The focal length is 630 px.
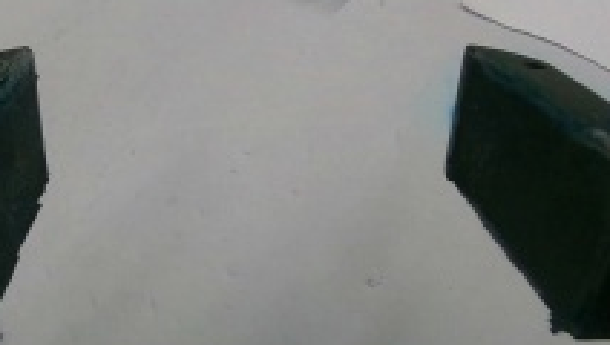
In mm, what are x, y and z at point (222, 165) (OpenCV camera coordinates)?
(-25, -2, 188)

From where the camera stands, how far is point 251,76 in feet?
0.682

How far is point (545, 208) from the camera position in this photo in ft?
0.302

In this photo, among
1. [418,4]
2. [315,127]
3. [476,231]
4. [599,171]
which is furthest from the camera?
[418,4]

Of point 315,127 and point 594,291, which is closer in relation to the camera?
point 594,291

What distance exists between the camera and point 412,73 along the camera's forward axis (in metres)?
0.205

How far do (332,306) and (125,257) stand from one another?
5.8cm

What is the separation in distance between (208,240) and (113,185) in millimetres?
37

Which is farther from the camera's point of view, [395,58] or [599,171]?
[395,58]

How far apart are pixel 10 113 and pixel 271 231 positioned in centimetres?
9.5

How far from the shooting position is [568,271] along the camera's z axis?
3.49 inches

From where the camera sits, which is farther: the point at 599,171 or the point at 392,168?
the point at 392,168

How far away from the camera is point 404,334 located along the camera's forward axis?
157mm

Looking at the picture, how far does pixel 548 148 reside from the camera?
90 mm

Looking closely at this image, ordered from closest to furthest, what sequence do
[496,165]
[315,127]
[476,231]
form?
[496,165] → [476,231] → [315,127]

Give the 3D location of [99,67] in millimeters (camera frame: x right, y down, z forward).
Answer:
(-74, -38, 214)

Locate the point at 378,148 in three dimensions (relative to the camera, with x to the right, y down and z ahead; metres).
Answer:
(0.021, -0.007, 0.189)

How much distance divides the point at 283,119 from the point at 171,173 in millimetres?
39

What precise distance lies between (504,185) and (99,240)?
0.386 ft

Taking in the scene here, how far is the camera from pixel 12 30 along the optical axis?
0.229 m

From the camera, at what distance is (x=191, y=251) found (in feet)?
0.563

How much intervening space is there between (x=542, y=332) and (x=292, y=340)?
58mm

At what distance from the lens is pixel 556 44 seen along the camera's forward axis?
20.9 cm
